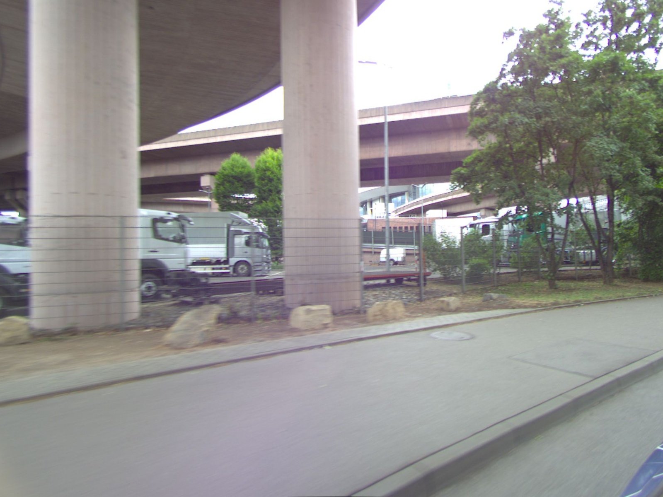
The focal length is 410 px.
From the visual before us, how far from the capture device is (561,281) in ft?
50.6

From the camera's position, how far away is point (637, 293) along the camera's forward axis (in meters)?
11.5

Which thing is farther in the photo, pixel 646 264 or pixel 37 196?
pixel 646 264

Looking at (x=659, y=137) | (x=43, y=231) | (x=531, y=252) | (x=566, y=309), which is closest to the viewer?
(x=43, y=231)

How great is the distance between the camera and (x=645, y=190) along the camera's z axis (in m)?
14.4

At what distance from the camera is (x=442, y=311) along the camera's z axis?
8915mm

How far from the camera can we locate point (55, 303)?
8.08 m

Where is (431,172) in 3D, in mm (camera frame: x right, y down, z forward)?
(13687, -9913, 55388)

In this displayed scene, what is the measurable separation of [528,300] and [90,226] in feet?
31.7

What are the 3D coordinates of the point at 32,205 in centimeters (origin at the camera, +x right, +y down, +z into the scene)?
(-596, -84, 835)

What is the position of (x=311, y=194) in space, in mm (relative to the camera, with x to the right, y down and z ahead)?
(-467, -1239, 9849)

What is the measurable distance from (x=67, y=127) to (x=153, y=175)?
53103mm

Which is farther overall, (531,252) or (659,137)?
(531,252)

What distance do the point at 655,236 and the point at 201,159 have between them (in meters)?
49.1

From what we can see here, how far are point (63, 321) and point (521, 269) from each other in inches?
610

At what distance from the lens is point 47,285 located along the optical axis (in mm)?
8118

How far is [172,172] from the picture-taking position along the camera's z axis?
55.6 m

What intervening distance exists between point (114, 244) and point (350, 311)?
5.18m

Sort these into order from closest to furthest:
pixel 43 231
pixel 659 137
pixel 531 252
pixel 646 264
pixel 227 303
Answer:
1. pixel 43 231
2. pixel 227 303
3. pixel 659 137
4. pixel 646 264
5. pixel 531 252

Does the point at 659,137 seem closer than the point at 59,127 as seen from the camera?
No

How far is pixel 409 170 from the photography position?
56616 mm

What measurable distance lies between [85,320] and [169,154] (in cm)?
5087

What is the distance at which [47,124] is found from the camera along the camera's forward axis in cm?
819
